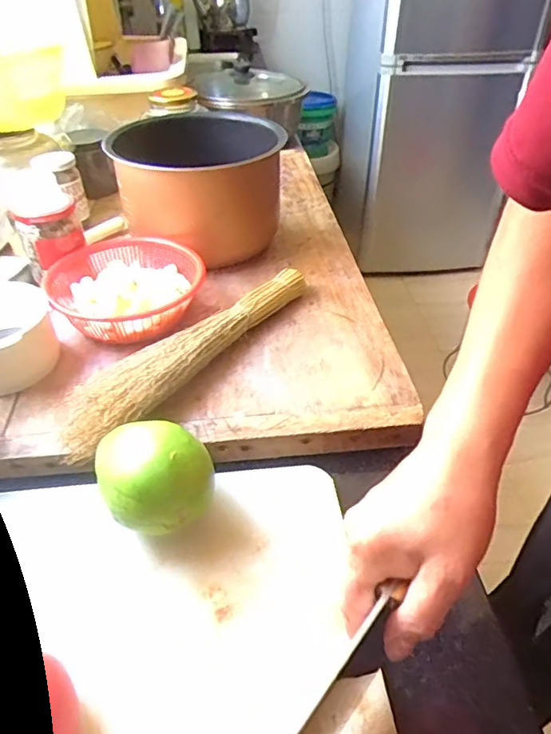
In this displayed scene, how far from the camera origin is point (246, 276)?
725mm

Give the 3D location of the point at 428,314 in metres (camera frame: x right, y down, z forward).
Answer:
(0.592, -0.202, 2.077)

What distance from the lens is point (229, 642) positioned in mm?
373

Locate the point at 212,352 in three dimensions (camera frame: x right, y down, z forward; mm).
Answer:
(-65, -15, 553)

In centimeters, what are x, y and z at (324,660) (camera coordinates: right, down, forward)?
(3.3, 19.8, 36.3)

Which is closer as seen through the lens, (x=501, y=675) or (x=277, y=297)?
(x=501, y=675)

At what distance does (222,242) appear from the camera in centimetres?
70.5

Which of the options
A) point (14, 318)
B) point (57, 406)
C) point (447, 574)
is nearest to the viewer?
point (447, 574)

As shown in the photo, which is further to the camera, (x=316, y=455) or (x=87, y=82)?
(x=87, y=82)

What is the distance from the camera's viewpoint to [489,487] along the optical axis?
27.6 centimetres

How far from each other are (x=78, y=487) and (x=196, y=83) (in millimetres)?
1014

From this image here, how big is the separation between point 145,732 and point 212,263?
536 millimetres

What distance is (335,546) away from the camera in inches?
16.73

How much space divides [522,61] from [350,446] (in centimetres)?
183.0

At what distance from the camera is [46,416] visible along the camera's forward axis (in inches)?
20.19

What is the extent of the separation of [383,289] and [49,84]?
1.504 metres

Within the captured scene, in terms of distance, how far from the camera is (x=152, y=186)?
0.637 m

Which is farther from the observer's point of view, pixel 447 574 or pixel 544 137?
pixel 447 574

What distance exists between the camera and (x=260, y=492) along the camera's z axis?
0.465 meters

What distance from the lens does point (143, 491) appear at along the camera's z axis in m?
0.387

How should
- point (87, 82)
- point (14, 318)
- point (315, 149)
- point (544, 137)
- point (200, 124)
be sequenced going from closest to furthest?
point (544, 137), point (14, 318), point (200, 124), point (87, 82), point (315, 149)

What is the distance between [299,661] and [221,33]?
7.684 feet

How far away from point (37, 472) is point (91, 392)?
8.8 centimetres
